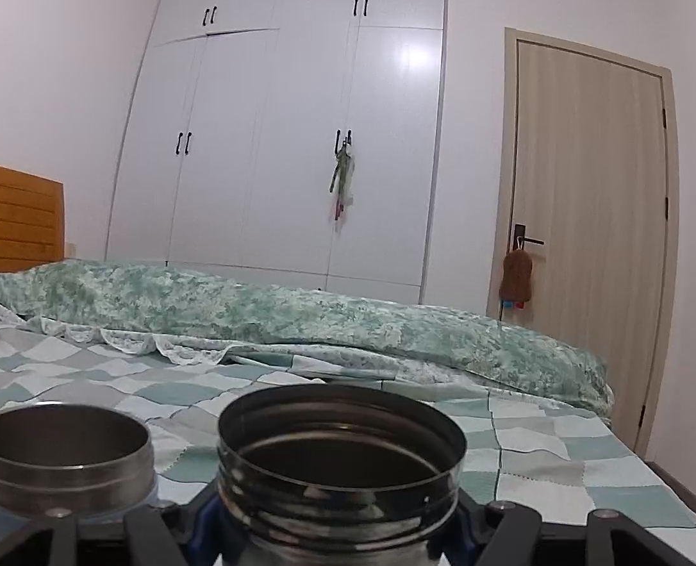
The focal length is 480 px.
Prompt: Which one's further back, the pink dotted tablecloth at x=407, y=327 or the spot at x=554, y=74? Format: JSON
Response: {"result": null}

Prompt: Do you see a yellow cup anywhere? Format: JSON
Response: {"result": false}

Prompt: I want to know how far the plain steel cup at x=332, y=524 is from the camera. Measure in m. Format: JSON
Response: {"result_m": 0.09}

